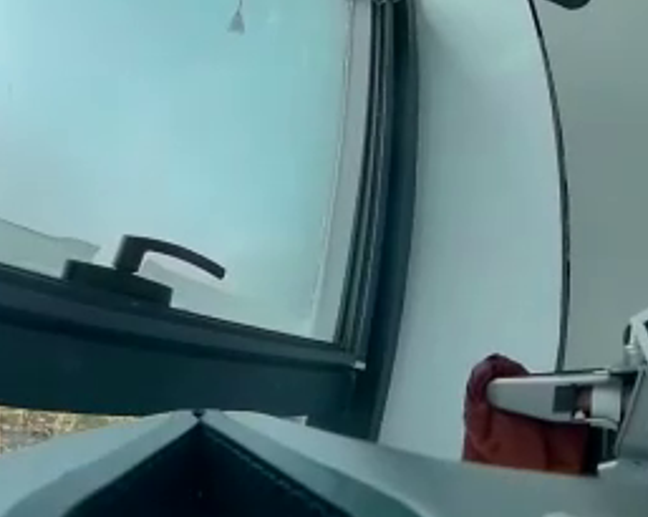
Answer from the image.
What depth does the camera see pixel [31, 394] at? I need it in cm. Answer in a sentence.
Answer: In this image, the depth of pixel [31, 394] is roughly 22.6 cm.
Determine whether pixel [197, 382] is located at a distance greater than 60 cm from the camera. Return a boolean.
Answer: false
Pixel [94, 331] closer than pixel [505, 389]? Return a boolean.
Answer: true
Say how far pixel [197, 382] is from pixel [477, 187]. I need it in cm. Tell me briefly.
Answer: Straight-line distance, pixel [197, 382] to pixel [477, 187]: 55.0 cm.
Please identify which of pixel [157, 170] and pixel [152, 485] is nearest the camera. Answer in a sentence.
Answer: When pixel [157, 170] and pixel [152, 485] are compared by distance to the camera, the closer is pixel [152, 485].
